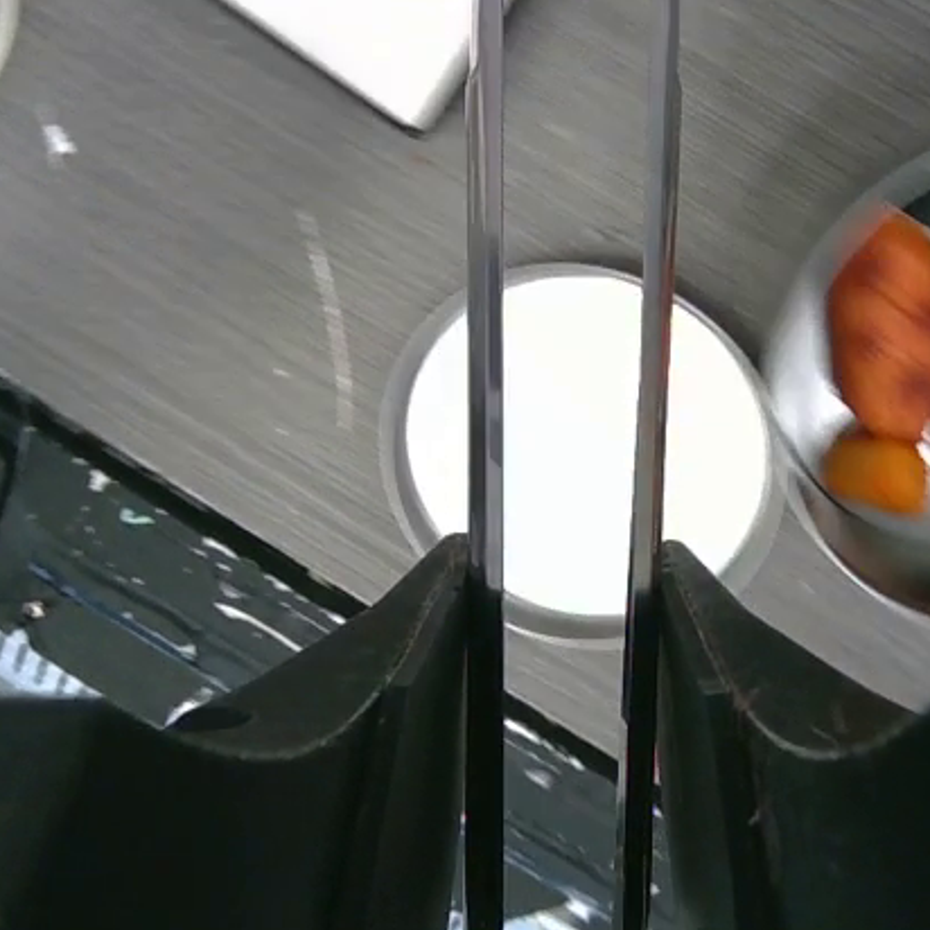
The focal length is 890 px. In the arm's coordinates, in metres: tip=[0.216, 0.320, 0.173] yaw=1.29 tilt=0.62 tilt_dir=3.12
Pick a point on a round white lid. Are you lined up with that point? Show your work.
Round white lid: at (572, 326)
Where the gripper would land if lowered straight down: (658, 374)
Error right in the picture ≈ -0.030 m
Error up in the picture ≈ 0.016 m
Picture right, in the arm's axes = (cos(yaw), sin(yaw)) = (cos(1.29), sin(1.29)) = (0.277, 0.961)
Picture up, in the arm's axes = (-sin(yaw), cos(yaw)) = (-0.961, 0.277)
Move = error right × picture right + error up × picture up = -0.030 × (0.277, 0.961) + 0.016 × (-0.961, 0.277) = (-0.024, -0.024) m
Goal = tip + move = (0.216, 0.320) + (-0.024, -0.024) = (0.192, 0.296) m
Distance to move = √((-0.024)² + (-0.024)²) = 0.034 m
Lined up (within 0.02 m)? 0.034 ≥ 0.02, so no
